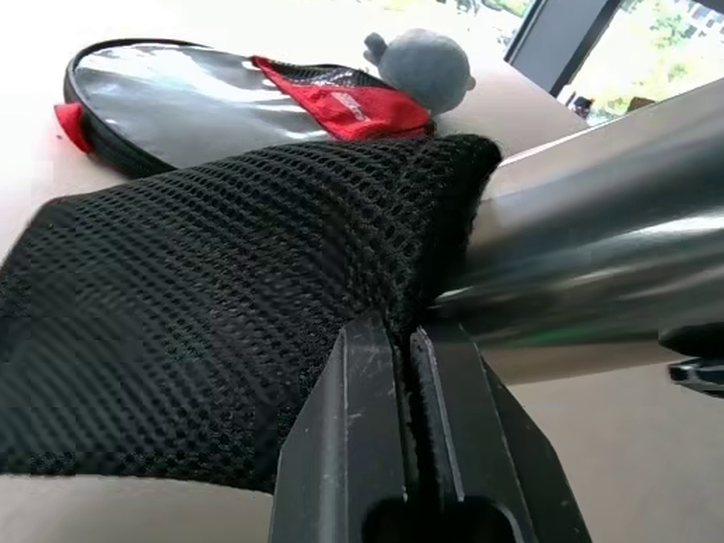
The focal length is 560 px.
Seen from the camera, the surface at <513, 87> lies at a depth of 0.671 metres.
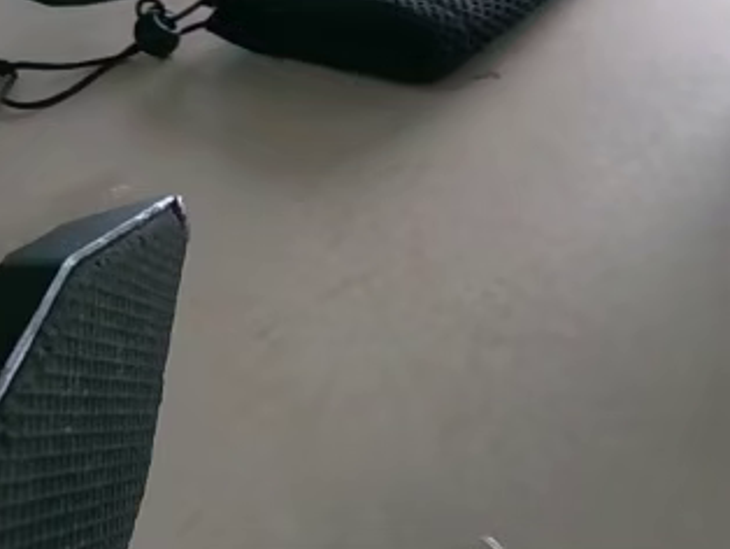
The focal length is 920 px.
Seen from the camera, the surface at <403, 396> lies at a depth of 0.190 metres.
